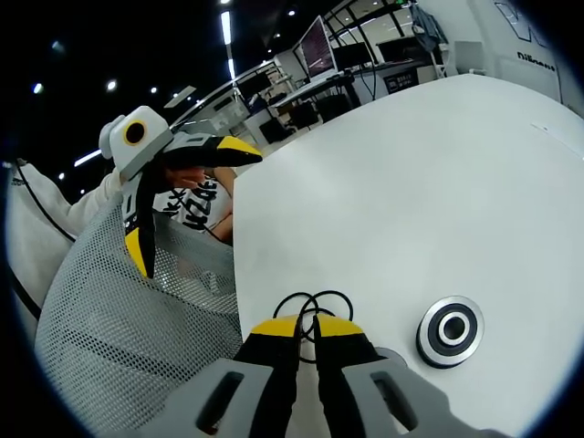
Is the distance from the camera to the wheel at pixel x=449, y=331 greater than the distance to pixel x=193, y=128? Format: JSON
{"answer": false}
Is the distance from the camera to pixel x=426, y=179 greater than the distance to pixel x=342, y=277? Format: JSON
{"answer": true}
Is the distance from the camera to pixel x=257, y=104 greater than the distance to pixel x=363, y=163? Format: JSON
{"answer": true}
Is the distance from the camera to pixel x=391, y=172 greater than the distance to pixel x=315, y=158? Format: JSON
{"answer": false}
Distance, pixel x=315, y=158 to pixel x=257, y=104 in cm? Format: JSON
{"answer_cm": 376.2}
